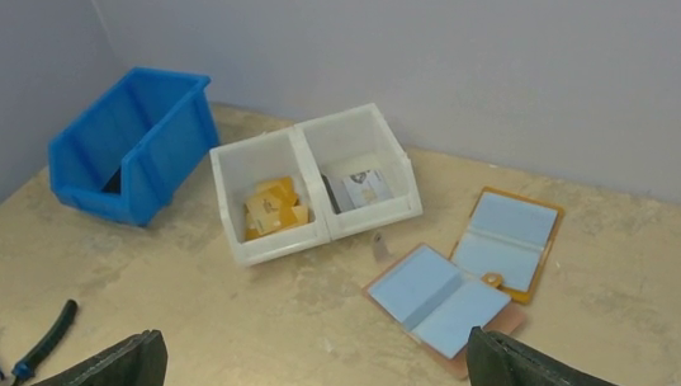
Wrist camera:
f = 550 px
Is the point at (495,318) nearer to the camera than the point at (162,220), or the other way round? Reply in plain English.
The point at (495,318) is closest.
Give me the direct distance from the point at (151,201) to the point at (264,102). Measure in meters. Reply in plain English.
Looks like 0.267 meters.
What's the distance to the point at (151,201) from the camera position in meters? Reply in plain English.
It's roughly 0.782 meters from the lens.
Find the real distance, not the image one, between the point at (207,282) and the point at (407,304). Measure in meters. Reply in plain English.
My estimate is 0.259 meters.
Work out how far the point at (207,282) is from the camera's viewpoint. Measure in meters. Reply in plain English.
I'd estimate 0.700 meters.
